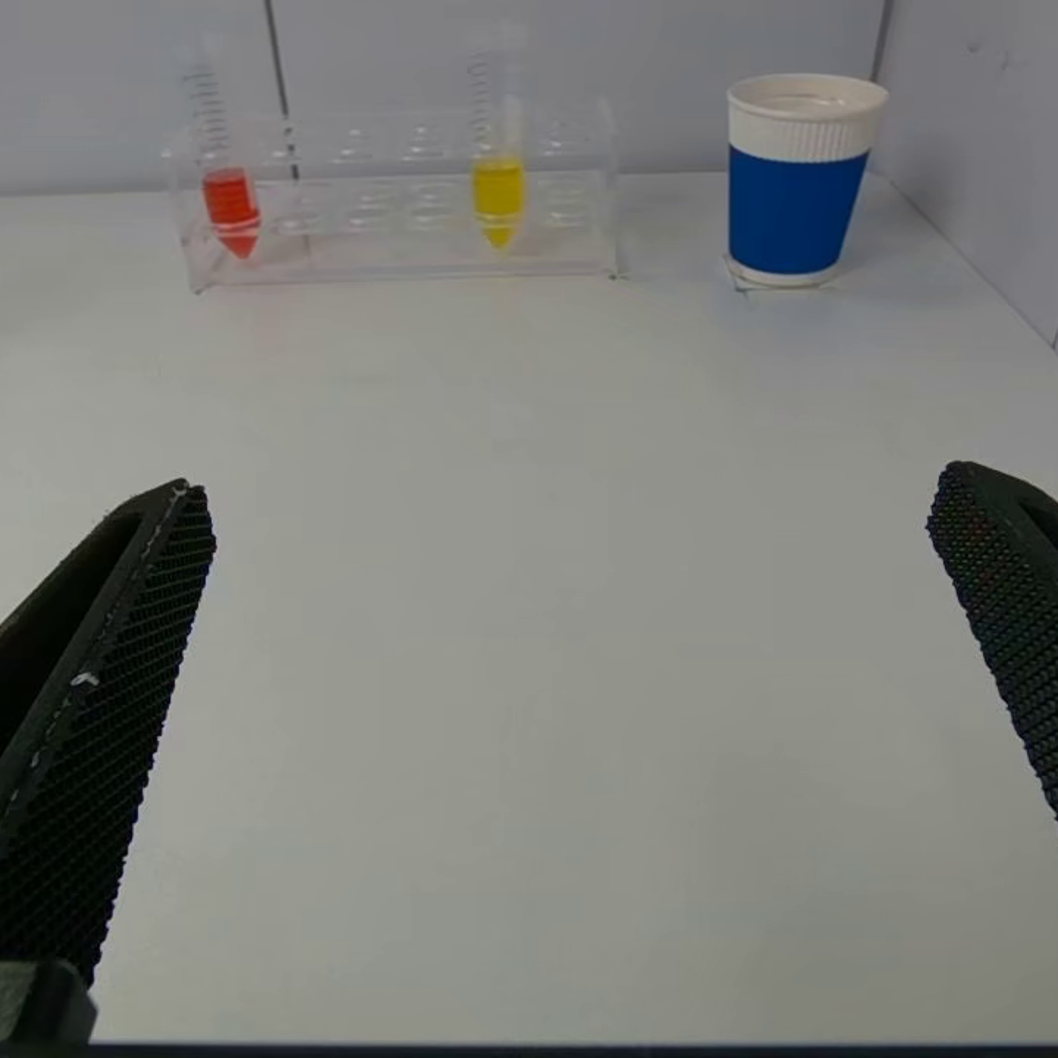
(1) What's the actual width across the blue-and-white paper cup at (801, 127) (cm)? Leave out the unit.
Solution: 6.3
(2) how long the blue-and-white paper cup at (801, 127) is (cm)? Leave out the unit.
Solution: 10.7
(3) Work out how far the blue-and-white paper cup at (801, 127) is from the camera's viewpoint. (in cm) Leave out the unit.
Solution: 44.6
